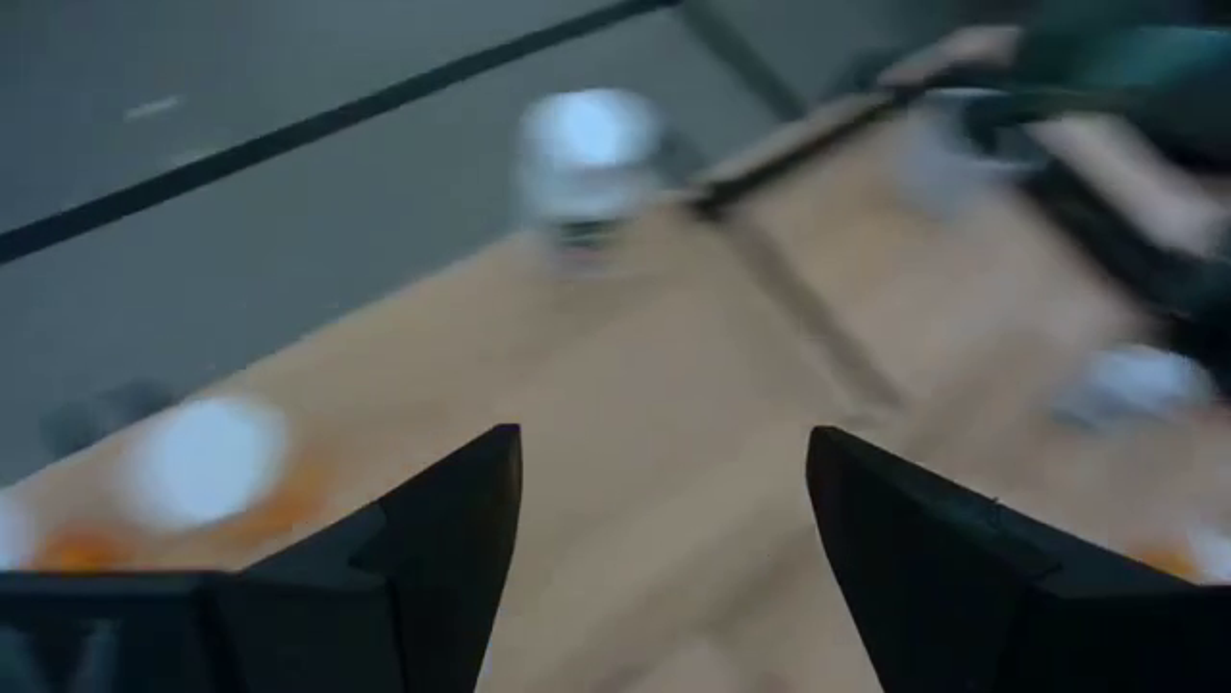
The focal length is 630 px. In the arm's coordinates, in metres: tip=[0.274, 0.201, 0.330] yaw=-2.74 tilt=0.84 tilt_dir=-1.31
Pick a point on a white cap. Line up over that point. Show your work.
White cap: at (206, 462)
Spot straight below the gripper: (578, 592)
Error right in the picture ≈ -0.150 m
Error up in the picture ≈ 0.039 m
Picture right, in the arm's axes = (cos(yaw), sin(yaw)) = (cos(-2.74), sin(-2.74)) = (-0.920, -0.391)
Picture up, in the arm's axes = (-sin(yaw), cos(yaw)) = (0.391, -0.920)
Move = error right * picture right + error up * picture up = -0.150 * (-0.920, -0.391) + 0.039 * (0.391, -0.920) = (0.153, 0.023) m
Goal = tip + move = (0.274, 0.201) + (0.153, 0.023) = (0.427, 0.224) m
Length of the move = sqrt(0.153^2 + 0.023^2) = 0.155 m
Lined up to begin with (within 0.02 m)? 0.155 >= 0.02, so no
